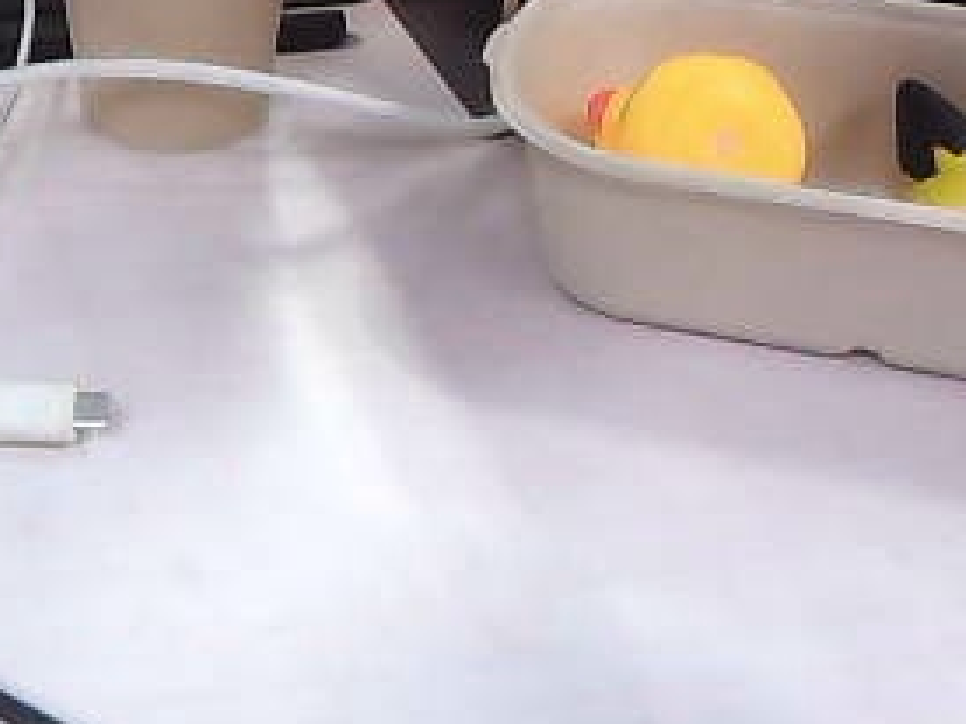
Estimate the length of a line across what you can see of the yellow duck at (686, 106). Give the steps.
Physical size ~ 4.3 cm
Edge pixels: (622, 96), (801, 126)
Size in the image = sqrt((801 - 622)**2 + (126 - 96)**2) = 181 px
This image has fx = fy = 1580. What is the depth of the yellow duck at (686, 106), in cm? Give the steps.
Depth = focal length * physical size / size in the image = 1580 * 4.3 / 181 = 37.5 cm
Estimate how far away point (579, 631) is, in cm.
29.2
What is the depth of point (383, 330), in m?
0.369
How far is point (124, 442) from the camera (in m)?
0.334
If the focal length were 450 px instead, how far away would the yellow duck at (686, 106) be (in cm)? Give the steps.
Depth = focal length * physical size / size in the image = 450 * 4.3 / 181 = 10.7 cm
